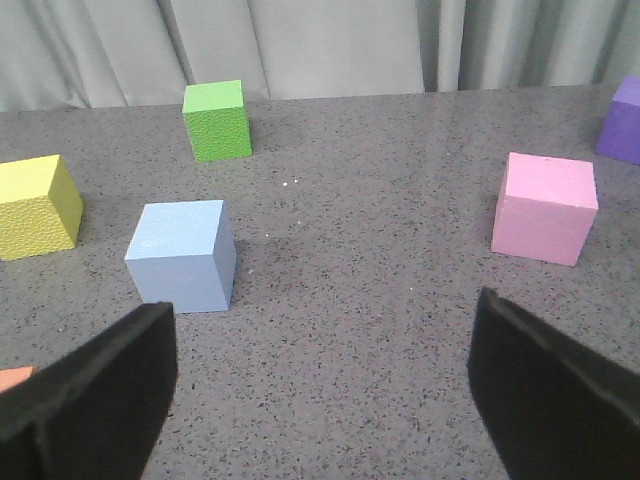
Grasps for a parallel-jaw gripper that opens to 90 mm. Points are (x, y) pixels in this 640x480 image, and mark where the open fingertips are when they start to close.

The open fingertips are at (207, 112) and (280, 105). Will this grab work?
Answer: No

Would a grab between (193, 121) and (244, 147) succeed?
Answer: No

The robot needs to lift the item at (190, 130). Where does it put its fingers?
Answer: [[181, 126], [257, 116]]

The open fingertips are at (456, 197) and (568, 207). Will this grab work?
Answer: No

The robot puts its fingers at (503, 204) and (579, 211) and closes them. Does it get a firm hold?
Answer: No

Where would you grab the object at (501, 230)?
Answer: [[485, 200], [598, 217]]

